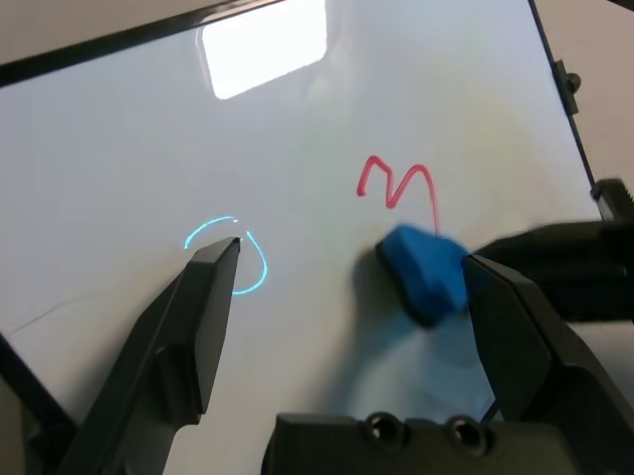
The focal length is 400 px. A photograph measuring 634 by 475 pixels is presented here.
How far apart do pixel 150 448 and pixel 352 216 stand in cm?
12.8

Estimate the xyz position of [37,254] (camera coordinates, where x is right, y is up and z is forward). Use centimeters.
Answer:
(-8.5, -0.5, 12.0)

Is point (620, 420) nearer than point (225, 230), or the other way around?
point (620, 420)

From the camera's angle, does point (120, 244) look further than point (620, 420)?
Yes

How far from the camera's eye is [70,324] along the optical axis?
12.1 centimetres

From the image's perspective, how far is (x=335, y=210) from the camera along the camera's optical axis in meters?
0.18

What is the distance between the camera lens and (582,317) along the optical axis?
5.82 inches

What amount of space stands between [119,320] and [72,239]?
3.0 cm

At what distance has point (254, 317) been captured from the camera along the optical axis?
0.496 feet

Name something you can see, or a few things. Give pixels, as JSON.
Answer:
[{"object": "red squiggle", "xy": [392, 201]}]

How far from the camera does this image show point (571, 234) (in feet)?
0.53

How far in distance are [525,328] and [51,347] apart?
13.1cm

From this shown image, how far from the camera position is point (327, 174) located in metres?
0.18

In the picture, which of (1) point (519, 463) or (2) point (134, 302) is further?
(2) point (134, 302)

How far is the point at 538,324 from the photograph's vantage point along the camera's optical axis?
0.09m

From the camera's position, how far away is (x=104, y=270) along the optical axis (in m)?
0.13

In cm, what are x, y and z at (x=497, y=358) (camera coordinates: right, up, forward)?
(4.6, -3.1, 10.1)

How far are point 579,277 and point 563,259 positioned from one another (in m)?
0.01
